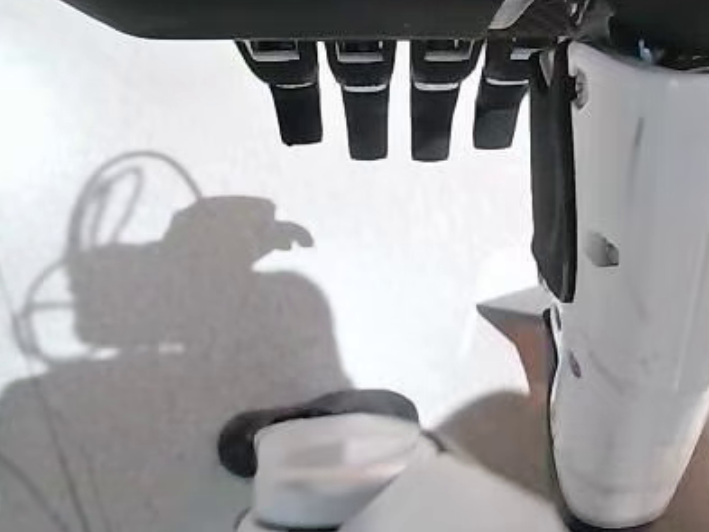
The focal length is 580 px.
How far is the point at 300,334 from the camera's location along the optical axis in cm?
57.9

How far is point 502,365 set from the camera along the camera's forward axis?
0.62 meters

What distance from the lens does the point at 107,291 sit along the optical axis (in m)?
0.55

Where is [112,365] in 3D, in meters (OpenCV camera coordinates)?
(-0.209, 0.083, 0.544)

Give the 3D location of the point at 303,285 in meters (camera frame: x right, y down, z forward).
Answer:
(-0.049, 0.018, 0.584)

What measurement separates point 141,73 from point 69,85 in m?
0.06

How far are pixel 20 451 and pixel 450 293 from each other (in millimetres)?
401

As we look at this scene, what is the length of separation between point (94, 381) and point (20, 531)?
0.406 ft

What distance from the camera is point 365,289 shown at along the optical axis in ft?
1.96

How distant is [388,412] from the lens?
1.933 feet

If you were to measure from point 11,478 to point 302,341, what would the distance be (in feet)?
0.83

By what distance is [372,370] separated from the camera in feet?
1.94

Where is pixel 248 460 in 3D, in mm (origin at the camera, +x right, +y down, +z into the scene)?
(-93, 170, 555)

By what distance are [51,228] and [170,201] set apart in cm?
10.1

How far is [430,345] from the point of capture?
605 mm

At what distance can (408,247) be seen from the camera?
61.0 cm

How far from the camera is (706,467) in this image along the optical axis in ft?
2.05

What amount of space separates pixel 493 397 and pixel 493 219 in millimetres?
187
